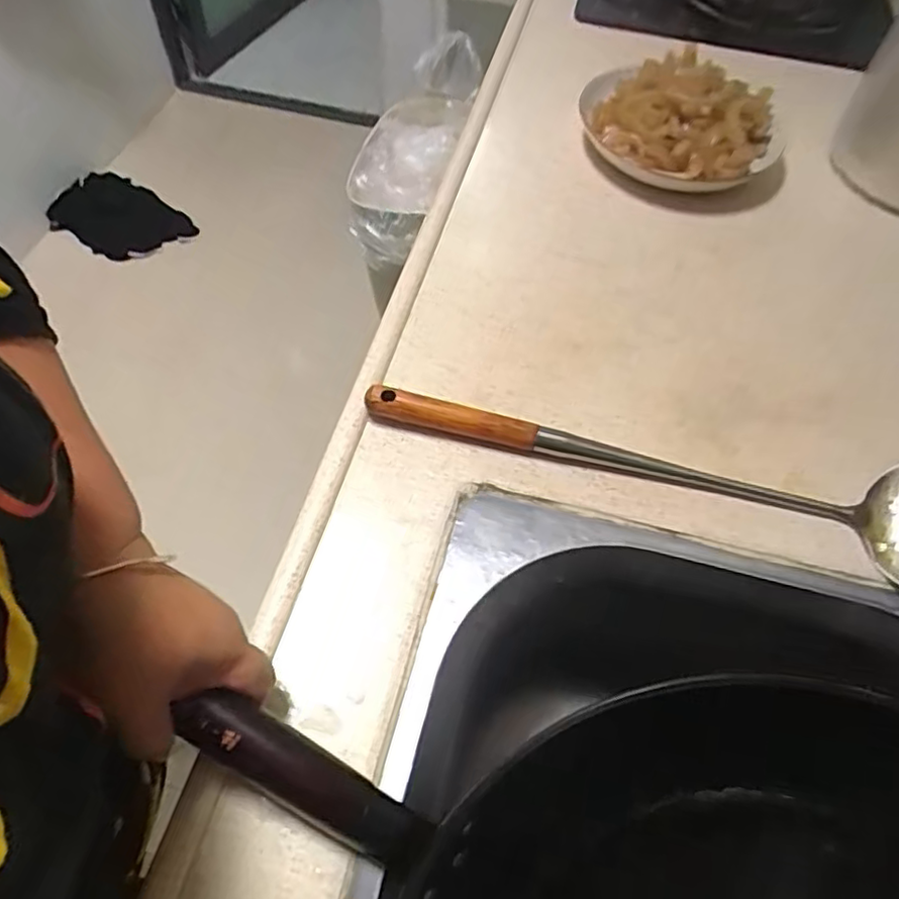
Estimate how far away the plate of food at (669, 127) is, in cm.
66.4
